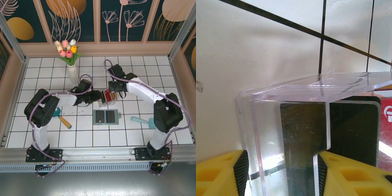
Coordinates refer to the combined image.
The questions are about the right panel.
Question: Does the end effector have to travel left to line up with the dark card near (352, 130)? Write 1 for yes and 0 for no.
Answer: 0

